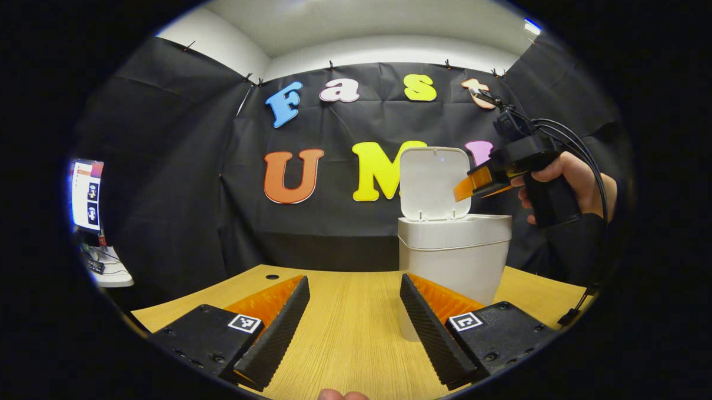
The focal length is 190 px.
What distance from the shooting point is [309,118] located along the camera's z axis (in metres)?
0.864

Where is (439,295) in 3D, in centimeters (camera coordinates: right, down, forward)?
(5.8, 7.5, 10.5)

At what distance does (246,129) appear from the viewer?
82.7 centimetres

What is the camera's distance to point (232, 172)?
773 millimetres

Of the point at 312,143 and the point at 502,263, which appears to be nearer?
the point at 502,263

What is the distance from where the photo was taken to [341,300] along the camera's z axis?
1.520 feet

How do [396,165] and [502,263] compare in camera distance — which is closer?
[502,263]

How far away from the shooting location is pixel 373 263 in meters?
0.729

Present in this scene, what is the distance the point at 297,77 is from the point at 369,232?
1.101 metres

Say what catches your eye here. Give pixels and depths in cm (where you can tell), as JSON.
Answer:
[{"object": "monitor", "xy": [87, 193]}, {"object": "light wooden table", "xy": [348, 337], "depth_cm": 28.9}, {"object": "white garbage bin", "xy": [453, 260], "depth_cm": 23.0}]

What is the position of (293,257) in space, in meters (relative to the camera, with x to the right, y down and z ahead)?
(-0.270, 0.283, 0.750)

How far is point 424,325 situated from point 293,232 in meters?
0.748

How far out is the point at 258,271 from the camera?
0.634 metres

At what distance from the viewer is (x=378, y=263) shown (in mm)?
728

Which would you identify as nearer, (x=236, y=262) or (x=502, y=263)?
(x=502, y=263)

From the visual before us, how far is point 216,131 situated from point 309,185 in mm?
622

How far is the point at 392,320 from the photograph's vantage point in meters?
0.353

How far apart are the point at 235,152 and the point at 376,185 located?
0.736 metres
